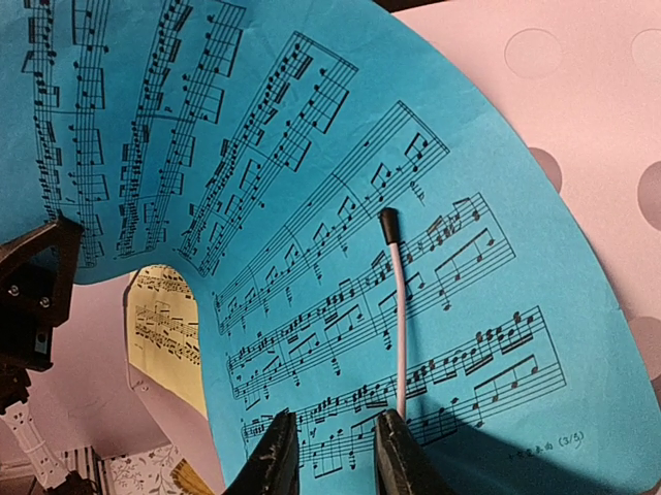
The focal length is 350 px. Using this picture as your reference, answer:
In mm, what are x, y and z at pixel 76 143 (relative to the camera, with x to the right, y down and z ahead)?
(-100, -40, 109)

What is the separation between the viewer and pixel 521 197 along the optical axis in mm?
89

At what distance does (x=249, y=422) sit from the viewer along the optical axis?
16.6 cm

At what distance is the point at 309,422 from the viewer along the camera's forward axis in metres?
0.138

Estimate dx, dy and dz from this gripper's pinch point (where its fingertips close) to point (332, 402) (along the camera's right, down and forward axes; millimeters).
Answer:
(-1, 11, 39)

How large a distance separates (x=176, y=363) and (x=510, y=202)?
0.249m

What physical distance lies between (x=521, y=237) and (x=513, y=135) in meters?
0.029

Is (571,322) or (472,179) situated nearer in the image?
(571,322)

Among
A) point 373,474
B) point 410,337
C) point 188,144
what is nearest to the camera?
point 373,474

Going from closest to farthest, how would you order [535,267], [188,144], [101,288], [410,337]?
[535,267], [410,337], [188,144], [101,288]

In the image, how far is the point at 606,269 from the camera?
0.235ft

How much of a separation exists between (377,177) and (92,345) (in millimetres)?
800

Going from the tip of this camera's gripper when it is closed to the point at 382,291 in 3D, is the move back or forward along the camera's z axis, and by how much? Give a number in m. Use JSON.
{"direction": "forward", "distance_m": 0.029}

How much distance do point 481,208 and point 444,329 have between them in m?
0.038

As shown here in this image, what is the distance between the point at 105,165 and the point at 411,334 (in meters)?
0.137

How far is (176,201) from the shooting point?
0.524ft

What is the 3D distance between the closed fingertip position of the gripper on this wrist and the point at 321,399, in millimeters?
44

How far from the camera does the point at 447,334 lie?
4.01 inches

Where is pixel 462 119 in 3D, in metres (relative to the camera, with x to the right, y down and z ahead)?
(0.040, -0.038, 0.098)

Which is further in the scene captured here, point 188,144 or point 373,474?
point 188,144

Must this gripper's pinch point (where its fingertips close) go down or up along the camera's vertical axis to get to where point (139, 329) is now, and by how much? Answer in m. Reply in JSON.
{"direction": "down", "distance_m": 0.026}

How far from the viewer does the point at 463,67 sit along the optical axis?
0.101m

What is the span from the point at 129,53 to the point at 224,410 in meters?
0.185

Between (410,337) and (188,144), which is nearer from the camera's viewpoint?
(410,337)

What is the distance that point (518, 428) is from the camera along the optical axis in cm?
7.9

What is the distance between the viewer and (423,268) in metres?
0.110

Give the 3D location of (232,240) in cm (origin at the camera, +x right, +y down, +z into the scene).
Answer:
(-5.1, -0.2, 17.5)
